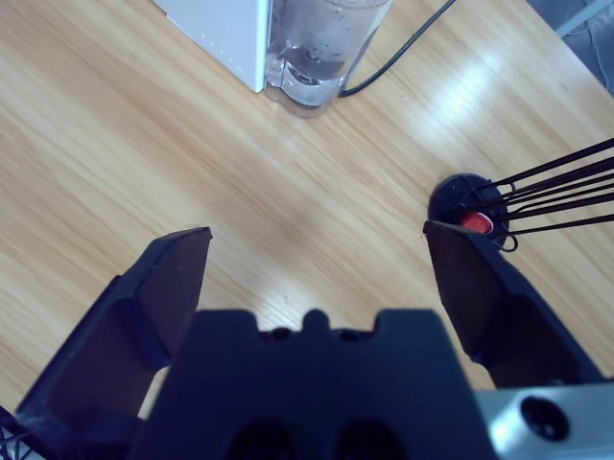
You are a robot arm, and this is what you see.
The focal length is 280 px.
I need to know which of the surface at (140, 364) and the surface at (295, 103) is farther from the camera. The surface at (295, 103)
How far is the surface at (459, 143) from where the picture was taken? Around 14.4 inches
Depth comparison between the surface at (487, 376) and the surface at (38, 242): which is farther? The surface at (487, 376)
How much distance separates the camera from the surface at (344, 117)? Around 13.1 inches
